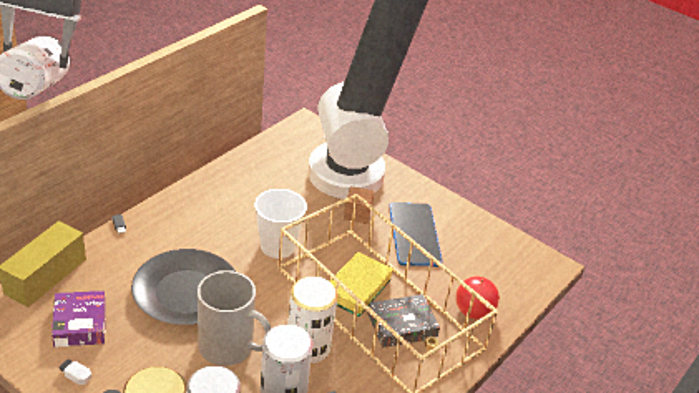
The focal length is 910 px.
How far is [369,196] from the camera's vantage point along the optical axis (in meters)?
1.578

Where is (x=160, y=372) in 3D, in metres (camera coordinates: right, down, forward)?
(-0.259, 0.242, 1.252)

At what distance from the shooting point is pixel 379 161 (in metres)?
1.670

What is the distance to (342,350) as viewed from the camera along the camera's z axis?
136.0 centimetres

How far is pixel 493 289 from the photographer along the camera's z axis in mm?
1411

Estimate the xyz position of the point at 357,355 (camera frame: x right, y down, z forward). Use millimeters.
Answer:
(13, 239, 1356)

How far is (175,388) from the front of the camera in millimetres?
1233

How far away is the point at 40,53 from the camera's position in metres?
1.373

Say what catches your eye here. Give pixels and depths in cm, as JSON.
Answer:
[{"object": "plate", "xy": [175, 284], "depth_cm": 142.5}, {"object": "cup", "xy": [278, 209], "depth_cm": 151.2}, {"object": "can", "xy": [284, 365], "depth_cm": 118.6}]

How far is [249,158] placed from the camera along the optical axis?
1.695 meters

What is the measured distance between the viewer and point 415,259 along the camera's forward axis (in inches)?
59.78
